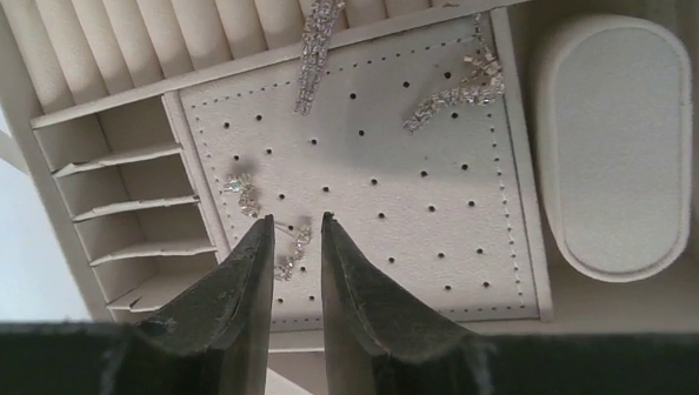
sensor-to-point [14, 42] distance - 17.5 cm
camera-to-point [371, 176] distance - 16.5 cm
point [122, 307] farther than point [438, 22] by - 6.2 cm
